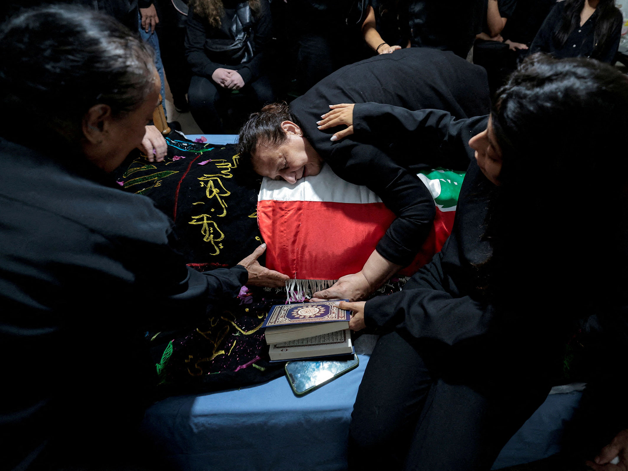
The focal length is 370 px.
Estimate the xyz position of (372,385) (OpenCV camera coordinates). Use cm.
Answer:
(19, 49, 122)

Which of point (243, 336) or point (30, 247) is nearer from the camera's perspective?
point (30, 247)

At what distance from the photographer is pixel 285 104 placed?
1668 mm

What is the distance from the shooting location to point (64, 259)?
736 mm

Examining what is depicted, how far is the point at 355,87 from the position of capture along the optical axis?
4.90 ft

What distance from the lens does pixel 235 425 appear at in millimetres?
1296

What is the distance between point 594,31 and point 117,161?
118 inches

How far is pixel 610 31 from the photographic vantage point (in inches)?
94.2

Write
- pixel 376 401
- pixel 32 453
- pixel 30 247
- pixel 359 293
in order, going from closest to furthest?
pixel 30 247, pixel 32 453, pixel 376 401, pixel 359 293

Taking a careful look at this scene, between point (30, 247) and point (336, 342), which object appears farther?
point (336, 342)

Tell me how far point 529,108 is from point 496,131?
3.7 inches

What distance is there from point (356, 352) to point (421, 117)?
3.01ft

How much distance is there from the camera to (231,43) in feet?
9.02

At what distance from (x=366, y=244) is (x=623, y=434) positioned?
1048 mm

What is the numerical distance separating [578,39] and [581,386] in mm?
2359

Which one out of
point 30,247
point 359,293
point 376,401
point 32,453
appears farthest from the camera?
point 359,293

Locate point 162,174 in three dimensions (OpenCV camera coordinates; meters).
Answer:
(-0.62, -0.25, 1.55)

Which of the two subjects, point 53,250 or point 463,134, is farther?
point 463,134

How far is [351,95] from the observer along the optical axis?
1.48 m

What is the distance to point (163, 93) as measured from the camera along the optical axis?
293 centimetres

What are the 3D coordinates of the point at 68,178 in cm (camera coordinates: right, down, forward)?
(-49, -11, 76)

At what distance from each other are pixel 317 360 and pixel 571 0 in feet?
9.51

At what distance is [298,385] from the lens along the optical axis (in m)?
1.32
